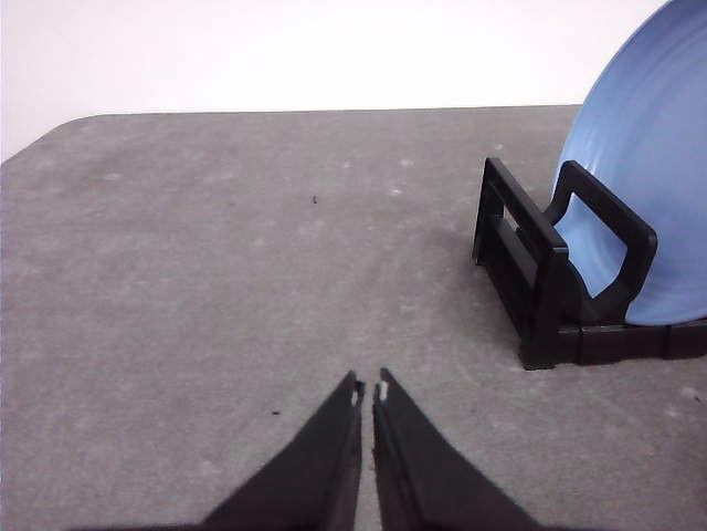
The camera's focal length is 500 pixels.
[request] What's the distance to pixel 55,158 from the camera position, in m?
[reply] That's 0.570 m.
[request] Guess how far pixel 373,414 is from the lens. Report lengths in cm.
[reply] It's 10.6 cm away.
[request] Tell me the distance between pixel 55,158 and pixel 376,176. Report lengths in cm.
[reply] I get 36.7 cm.
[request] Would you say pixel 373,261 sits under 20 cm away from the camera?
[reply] nope
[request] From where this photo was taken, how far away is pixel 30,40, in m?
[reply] Looks like 0.655 m.
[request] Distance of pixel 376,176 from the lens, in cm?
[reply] 51.3 cm.
